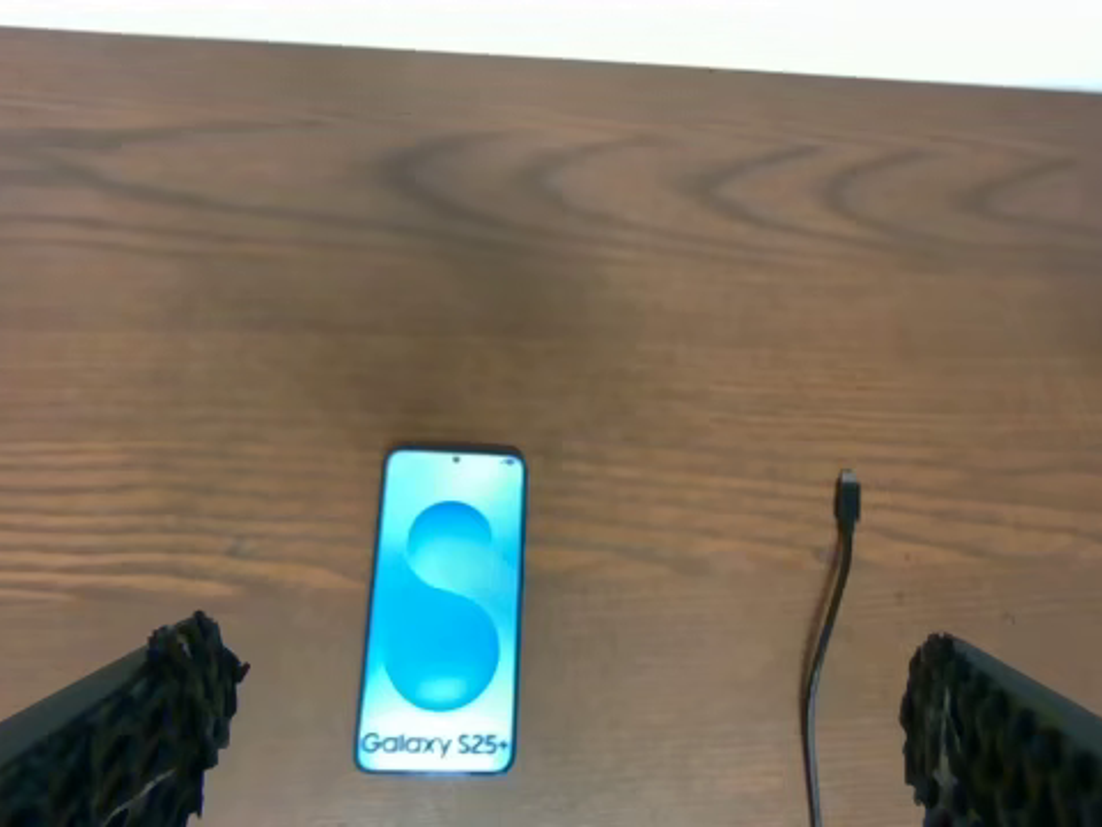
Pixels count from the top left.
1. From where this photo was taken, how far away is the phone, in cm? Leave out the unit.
35.5
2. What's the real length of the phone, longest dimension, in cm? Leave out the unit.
15.8
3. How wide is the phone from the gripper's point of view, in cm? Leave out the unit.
7.4
